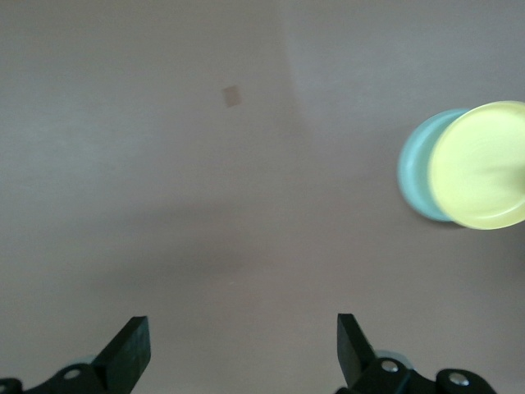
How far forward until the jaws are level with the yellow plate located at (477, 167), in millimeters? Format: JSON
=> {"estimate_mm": 266}
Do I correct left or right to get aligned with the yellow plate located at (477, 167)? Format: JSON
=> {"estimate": "right"}
